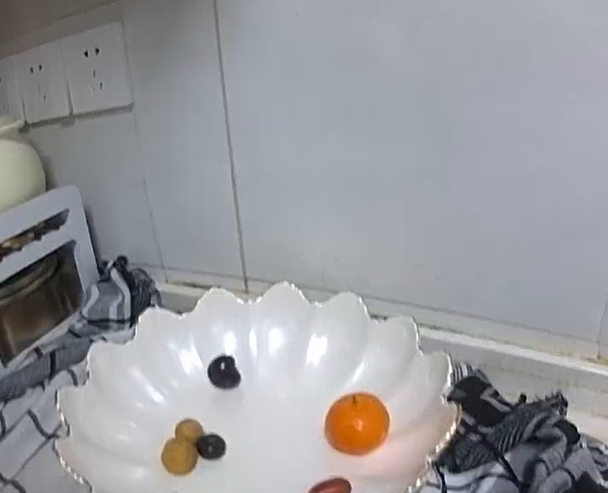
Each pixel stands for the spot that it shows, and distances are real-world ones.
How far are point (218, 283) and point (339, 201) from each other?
168mm

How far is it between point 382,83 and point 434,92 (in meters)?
0.041

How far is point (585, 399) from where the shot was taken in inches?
15.58

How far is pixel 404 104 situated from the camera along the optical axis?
0.401 metres

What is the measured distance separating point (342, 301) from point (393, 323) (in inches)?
2.17

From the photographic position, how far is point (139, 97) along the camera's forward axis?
49.9 centimetres

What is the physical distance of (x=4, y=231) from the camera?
0.452 m

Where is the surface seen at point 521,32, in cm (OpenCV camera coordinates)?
(15.6, -16.3, 34.1)

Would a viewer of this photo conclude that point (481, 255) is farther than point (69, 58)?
No

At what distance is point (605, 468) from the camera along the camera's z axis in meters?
0.323

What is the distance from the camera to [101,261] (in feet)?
1.805

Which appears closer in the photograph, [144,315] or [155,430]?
[155,430]

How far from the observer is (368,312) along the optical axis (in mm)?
481

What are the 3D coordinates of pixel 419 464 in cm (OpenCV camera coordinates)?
(7.4, 13.2, 30.2)

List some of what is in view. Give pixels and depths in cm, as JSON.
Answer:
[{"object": "white scalloped bowl", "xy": [260, 336], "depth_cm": 46.6}]

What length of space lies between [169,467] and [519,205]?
328mm

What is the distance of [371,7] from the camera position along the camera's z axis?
0.381 m

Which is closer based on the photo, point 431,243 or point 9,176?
point 431,243
